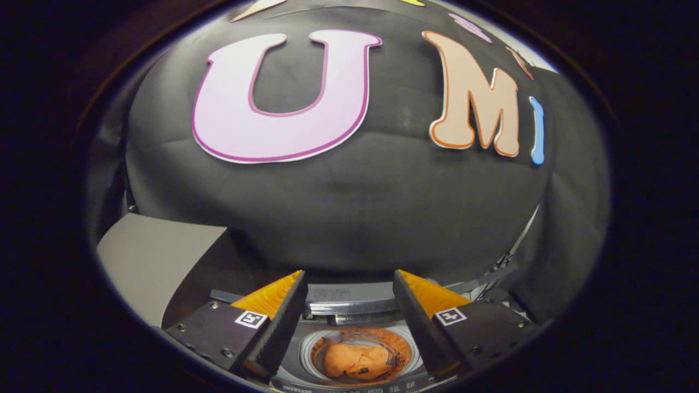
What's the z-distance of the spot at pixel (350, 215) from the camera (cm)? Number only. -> 22.1
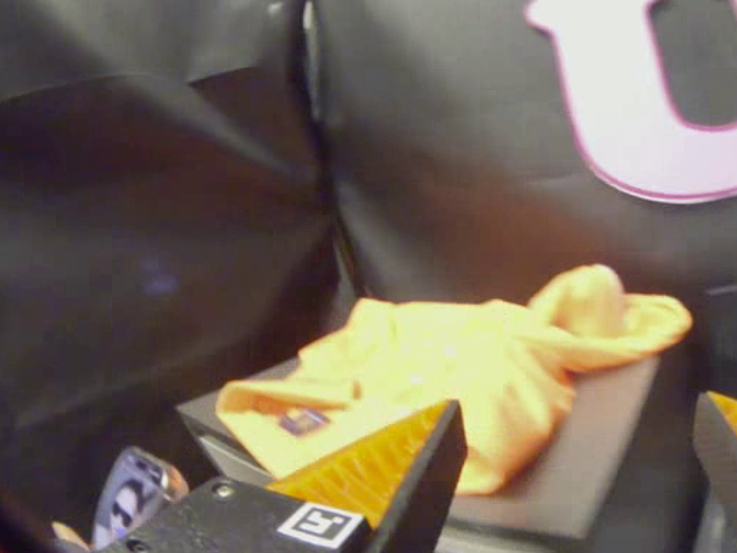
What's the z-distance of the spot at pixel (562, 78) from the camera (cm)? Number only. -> 41.4
